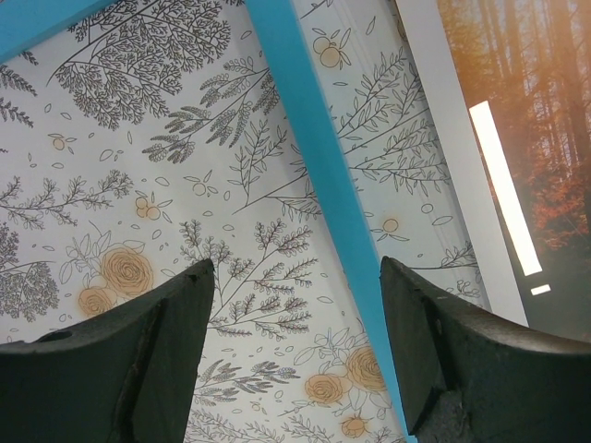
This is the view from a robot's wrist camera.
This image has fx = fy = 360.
1. How far should you strafe to line up with the blue bar at <273, 17> (centimeters)? Use a full sentence.
Compared with the fingertips, the blue bar at <273, 17> sits off to the side by 1.1 centimeters left.
2. gripper pushed 23 centimeters where it points... still short of the blue bar at <273, 17>? Return a boolean.
False
